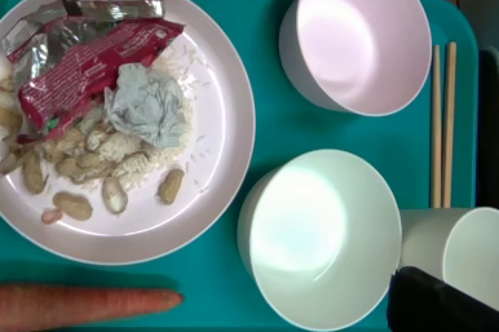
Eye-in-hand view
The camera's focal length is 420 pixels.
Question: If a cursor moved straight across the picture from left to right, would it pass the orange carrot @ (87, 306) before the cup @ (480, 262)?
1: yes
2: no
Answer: 1

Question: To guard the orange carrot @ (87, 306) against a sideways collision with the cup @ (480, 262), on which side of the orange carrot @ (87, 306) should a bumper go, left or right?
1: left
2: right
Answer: 2

